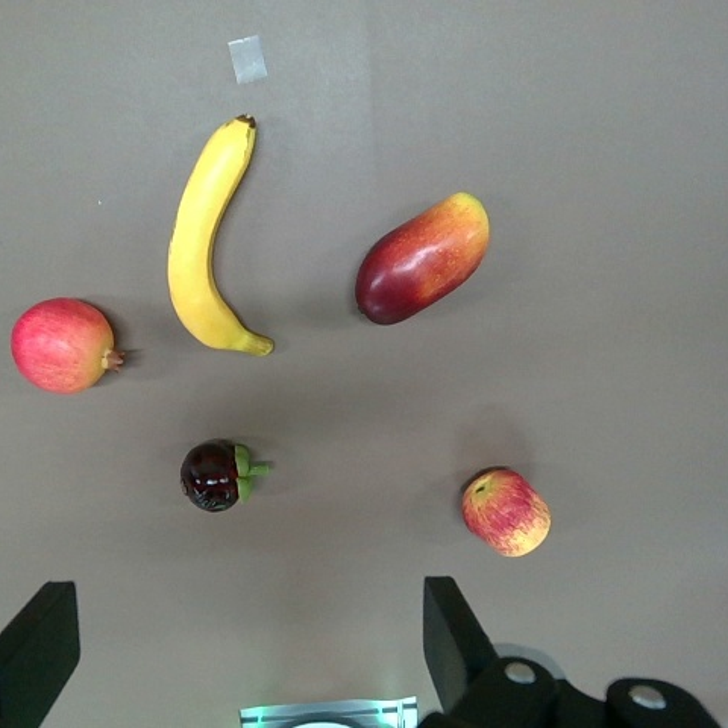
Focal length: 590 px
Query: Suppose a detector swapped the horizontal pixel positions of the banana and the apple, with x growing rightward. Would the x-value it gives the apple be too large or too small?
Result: Too small
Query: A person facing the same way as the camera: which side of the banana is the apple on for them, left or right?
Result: Right
